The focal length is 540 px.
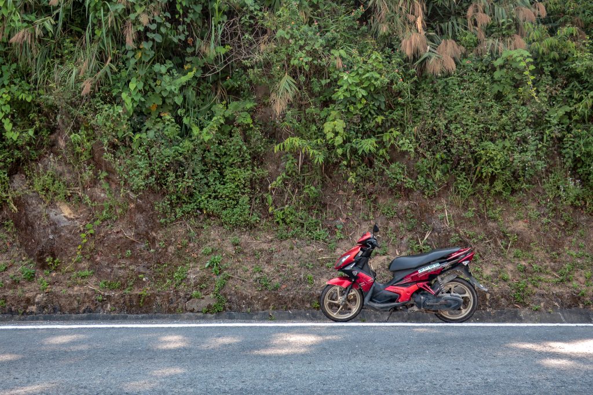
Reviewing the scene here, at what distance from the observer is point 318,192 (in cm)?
1076

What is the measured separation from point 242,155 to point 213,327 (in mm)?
4482

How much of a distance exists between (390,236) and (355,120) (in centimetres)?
238

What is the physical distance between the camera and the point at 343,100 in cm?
1056

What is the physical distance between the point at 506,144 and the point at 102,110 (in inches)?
309

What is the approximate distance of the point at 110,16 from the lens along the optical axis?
10.3 meters

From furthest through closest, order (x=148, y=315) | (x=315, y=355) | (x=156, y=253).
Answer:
(x=156, y=253)
(x=148, y=315)
(x=315, y=355)

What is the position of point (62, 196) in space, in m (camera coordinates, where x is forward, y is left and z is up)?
(10.48, 4.53, 0.01)

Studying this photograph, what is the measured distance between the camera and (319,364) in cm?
523

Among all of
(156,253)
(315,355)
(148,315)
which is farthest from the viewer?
(156,253)

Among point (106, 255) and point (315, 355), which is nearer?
point (315, 355)

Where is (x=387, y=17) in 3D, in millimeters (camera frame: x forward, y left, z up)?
(11352, -1916, 3796)

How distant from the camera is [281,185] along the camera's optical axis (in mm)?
10734

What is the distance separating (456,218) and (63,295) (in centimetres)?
705

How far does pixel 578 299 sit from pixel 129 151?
27.5 feet

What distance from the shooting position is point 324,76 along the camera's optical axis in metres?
11.0

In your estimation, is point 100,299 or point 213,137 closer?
point 100,299

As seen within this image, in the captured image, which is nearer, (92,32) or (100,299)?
(100,299)

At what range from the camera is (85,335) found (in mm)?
6637

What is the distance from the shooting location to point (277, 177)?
426 inches

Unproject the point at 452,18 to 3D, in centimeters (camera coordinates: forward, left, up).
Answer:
(1196, -345, 396)

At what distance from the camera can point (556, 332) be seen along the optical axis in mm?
6664

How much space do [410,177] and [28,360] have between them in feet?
24.8
